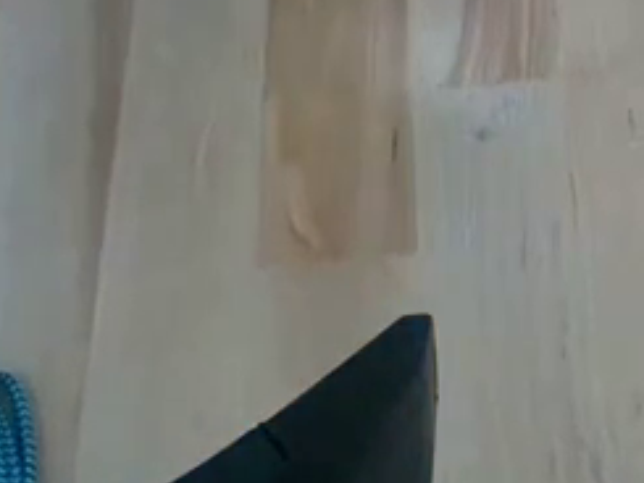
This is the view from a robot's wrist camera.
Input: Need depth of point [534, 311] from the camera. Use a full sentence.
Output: The estimated depth of point [534, 311] from the camera is 20.4 centimetres.
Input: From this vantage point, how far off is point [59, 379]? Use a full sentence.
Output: The distance between the lens and point [59, 379] is 23.6 centimetres.
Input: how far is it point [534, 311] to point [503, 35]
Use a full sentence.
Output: Measured in 3D, the distance from point [534, 311] to point [503, 35] is 8.4 centimetres.
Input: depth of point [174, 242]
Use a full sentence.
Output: The camera is separated from point [174, 242] by 24.2 centimetres.
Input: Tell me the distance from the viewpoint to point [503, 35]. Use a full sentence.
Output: From the viewpoint of this photo, point [503, 35] is 23.9 centimetres away.
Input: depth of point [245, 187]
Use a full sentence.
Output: Judging by eye, point [245, 187] is 24.3 centimetres from the camera.
